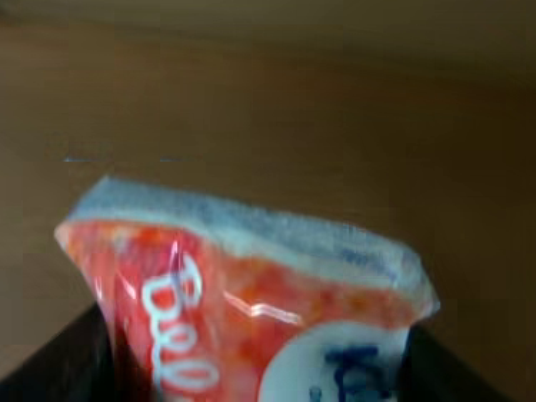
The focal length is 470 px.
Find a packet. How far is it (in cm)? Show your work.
Position in the image: (262, 302)
Opposite edges: (88, 283), (405, 342)
Size in pixels = sqrt((405 - 88)**2 + (342 - 283)**2) = 322 px
Real size ~ 5.6 cm
Depth = focal length * real size / size in pixels = 470 * 5.6 / 322 = 8.2 cm
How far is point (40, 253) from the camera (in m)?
0.314
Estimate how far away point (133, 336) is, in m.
0.080
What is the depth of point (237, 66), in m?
0.419
